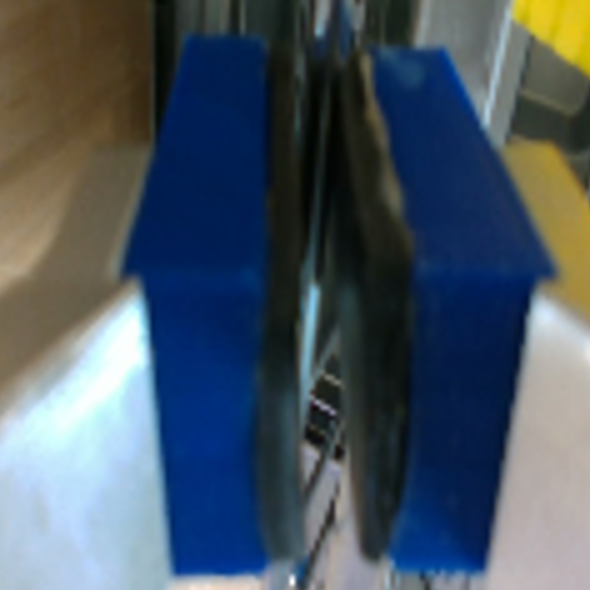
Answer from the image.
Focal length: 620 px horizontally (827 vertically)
[INFO] more distant of pixel (547, 122) / pixel (512, 72): Pixel (547, 122)
